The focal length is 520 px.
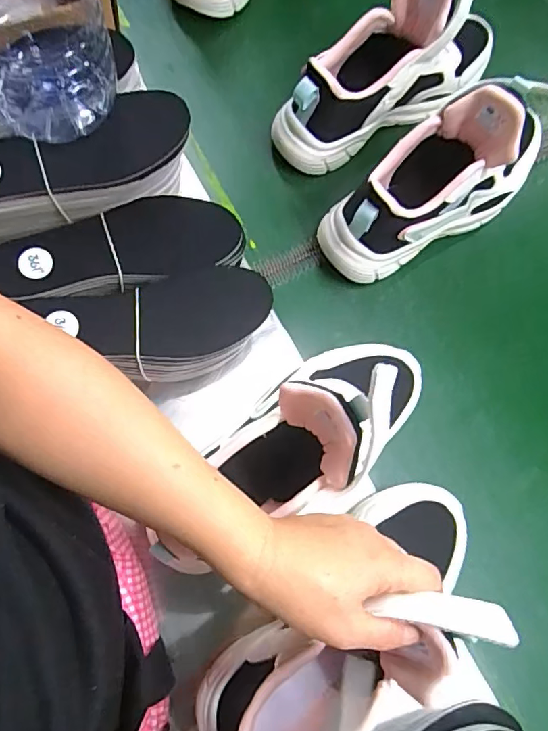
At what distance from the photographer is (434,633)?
291mm

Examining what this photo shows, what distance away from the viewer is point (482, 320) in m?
0.553

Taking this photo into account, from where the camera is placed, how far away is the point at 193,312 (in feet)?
1.379

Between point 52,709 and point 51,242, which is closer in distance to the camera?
point 52,709

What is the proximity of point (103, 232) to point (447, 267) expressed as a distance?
34.3 cm

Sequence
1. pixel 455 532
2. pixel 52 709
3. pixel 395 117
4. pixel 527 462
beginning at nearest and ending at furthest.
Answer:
pixel 52 709 < pixel 455 532 < pixel 527 462 < pixel 395 117

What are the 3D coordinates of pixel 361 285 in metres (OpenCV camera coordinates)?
(0.083, -0.078, 0.535)

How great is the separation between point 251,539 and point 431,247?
39.2 centimetres

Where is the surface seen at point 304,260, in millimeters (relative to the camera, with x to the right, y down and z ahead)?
(26, -104, 531)

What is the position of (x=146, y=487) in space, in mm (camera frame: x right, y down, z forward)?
(-65, 62, 251)

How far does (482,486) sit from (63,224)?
447 mm

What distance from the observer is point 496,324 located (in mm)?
553

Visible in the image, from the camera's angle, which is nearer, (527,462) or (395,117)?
(527,462)

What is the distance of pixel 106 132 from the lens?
0.419 metres

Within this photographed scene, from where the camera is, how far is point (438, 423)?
1.668 feet

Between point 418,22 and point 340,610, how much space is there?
0.493m

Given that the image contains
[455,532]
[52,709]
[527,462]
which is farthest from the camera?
[527,462]

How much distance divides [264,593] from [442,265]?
402 millimetres

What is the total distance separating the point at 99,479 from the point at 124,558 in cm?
12.2

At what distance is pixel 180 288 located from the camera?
427 millimetres

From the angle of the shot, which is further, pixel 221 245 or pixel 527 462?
pixel 527 462

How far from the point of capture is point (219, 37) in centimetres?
59.2

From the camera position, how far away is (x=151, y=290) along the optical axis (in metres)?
0.424
